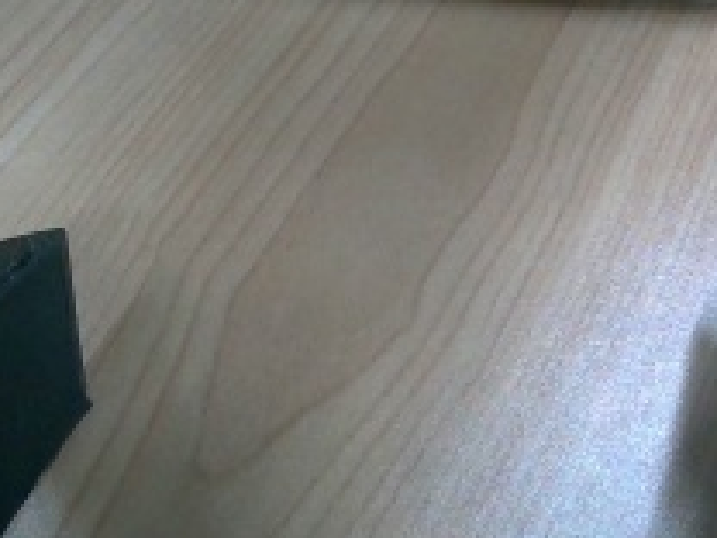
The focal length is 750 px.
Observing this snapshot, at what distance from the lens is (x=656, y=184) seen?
4.43 inches

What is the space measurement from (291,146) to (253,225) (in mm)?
15

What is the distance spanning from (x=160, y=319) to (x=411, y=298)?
0.04 meters

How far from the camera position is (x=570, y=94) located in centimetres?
11.9

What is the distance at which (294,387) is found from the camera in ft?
0.33

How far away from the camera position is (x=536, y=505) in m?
0.09

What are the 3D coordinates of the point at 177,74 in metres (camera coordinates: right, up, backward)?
(-0.029, 0.032, -0.120)

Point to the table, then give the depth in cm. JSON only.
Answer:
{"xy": [353, 174], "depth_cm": 11.3}

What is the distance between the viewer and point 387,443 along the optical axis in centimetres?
9.7

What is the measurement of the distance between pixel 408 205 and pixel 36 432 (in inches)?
2.30

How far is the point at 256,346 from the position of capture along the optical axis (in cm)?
10.2

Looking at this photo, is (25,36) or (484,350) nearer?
(484,350)

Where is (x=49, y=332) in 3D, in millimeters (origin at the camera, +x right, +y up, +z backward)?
(-33, -7, -81)

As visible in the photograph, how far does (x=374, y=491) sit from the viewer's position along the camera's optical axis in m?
0.09

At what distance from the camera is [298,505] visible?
0.307 ft

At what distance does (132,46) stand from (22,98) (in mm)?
19

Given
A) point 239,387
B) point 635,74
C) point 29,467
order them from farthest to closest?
point 635,74 > point 239,387 > point 29,467

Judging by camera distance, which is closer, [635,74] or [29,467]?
[29,467]
